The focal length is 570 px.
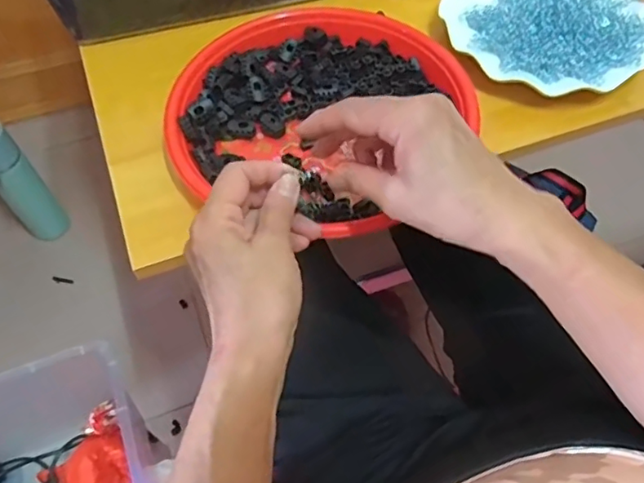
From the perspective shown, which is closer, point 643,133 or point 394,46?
point 394,46

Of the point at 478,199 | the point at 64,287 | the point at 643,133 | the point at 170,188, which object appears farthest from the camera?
the point at 643,133

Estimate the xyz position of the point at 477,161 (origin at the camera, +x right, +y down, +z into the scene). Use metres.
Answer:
(0.085, -0.044, 0.309)

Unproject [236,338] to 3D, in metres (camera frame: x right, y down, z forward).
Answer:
(-0.045, 0.052, 0.301)

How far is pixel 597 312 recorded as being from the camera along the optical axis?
303 millimetres

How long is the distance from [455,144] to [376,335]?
0.652 feet

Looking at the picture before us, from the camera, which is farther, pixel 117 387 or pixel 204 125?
pixel 117 387

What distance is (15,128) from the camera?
1038 mm

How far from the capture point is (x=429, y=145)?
30.8 centimetres

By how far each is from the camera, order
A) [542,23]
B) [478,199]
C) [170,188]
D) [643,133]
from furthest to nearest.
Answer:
[643,133]
[542,23]
[170,188]
[478,199]

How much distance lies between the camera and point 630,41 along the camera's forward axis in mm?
488

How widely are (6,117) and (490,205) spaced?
1.13 m

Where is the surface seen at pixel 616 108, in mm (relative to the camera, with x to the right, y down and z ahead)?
(255, -114, 484)

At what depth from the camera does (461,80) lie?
0.47 meters

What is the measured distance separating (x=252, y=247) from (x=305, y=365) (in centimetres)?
15.5

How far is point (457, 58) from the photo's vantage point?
48.5cm

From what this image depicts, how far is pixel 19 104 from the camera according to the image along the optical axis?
3.817ft

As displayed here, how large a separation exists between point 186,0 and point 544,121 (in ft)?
1.12

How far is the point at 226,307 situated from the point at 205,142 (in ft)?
0.64

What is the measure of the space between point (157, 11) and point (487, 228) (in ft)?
1.28

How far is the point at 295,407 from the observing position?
43.3 cm

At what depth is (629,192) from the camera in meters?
1.21

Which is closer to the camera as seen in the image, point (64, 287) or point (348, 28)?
point (348, 28)
